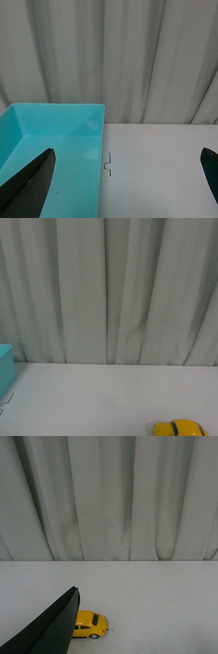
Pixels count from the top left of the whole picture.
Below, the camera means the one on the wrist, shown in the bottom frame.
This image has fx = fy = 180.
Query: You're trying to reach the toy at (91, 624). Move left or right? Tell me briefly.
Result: Looks like left.
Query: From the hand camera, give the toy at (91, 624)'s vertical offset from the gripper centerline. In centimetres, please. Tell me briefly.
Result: It's 21.8 cm down.
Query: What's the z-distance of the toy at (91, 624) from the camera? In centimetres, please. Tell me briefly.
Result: Roughly 33.0 cm from the viewpoint.
